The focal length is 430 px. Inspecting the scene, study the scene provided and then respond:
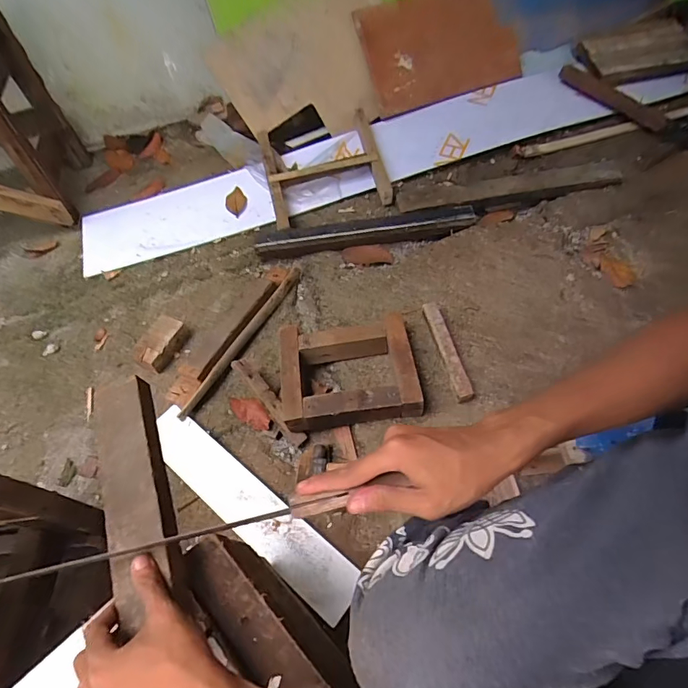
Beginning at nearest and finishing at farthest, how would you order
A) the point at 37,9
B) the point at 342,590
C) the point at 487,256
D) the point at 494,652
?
1. the point at 494,652
2. the point at 342,590
3. the point at 487,256
4. the point at 37,9

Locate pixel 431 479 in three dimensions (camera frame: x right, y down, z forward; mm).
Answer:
(63, 98, 308)

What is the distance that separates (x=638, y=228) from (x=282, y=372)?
2.927 ft

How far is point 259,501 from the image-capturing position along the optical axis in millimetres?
742

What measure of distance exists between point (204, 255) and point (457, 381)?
2.373ft

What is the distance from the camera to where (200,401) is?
880mm

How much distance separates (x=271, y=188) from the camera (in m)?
1.132

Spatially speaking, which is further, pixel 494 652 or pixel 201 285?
pixel 201 285

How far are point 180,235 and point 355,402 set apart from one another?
71.5 cm

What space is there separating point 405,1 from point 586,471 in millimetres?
1229

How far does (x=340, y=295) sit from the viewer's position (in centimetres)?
99.3

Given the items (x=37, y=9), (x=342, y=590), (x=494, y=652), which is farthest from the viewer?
(x=37, y=9)

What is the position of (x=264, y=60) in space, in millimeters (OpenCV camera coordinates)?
(-216, -776, 1166)

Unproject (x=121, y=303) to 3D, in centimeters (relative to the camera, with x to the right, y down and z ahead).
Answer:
(-54.6, -9.9, 104.7)

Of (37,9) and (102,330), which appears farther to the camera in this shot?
(37,9)

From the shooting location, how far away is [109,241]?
1129mm

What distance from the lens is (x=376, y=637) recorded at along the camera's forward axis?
26.1 cm

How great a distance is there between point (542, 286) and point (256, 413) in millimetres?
671

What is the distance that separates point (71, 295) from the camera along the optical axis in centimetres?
106.7

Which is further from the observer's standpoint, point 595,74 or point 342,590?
point 595,74

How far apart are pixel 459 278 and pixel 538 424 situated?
2.291 ft

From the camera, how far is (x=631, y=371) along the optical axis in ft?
1.066

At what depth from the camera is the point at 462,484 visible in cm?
30.7
